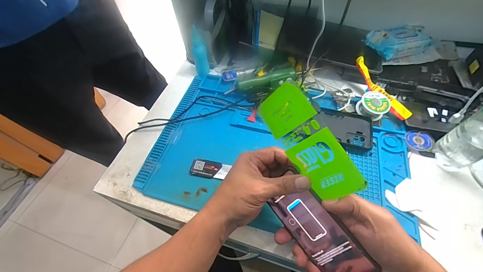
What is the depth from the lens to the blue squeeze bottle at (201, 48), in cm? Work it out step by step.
Edges: (194, 25), (203, 76)
True size parallel to the image plane ≈ 12.2 cm
Size in pixels = sqrt((203 - 194)^2 + (76 - 25)^2) = 52 px
Focal length ≈ 220 px
Depth = focal length * true size / size in pixels = 220 * 12.2 / 52 = 51.6 cm
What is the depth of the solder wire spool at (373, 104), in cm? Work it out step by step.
Edges: (361, 97), (389, 111)
True size parallel to the image plane ≈ 6.1 cm
Size in pixels = sqrt((389 - 361)^2 + (111 - 97)^2) = 31 px
Depth = focal length * true size / size in pixels = 220 * 6.1 / 31 = 43.3 cm
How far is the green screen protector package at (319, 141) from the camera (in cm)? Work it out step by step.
Edges: (273, 91), (346, 195)
True size parallel to the image plane ≈ 15.9 cm
Size in pixels = sqrt((346 - 273)^2 + (195 - 91)^2) = 127 px
Depth = focal length * true size / size in pixels = 220 * 15.9 / 127 = 27.5 cm
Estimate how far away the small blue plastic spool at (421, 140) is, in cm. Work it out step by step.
Edges: (404, 139), (434, 142)
True size parallel to the image plane ≈ 5.7 cm
Size in pixels = sqrt((434 - 404)^2 + (142 - 139)^2) = 30 px
Depth = focal length * true size / size in pixels = 220 * 5.7 / 30 = 41.8 cm
